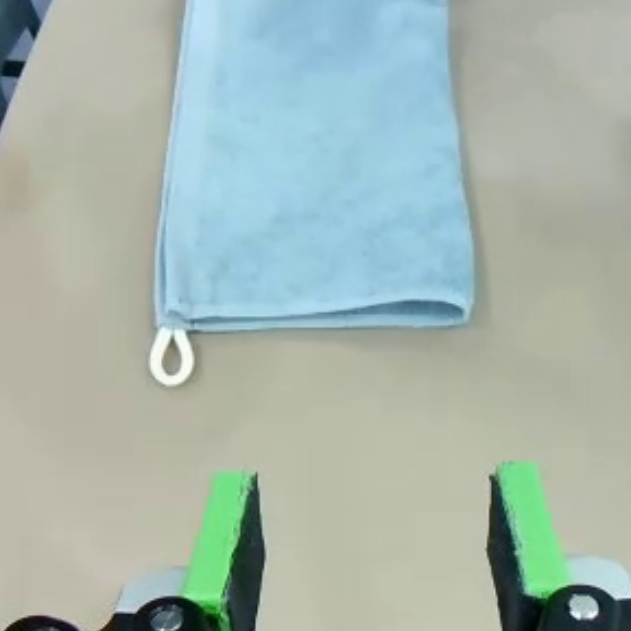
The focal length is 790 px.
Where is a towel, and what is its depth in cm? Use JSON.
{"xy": [313, 210], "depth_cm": 45.3}
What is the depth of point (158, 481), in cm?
36.4
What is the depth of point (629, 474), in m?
0.39
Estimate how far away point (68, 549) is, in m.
0.34
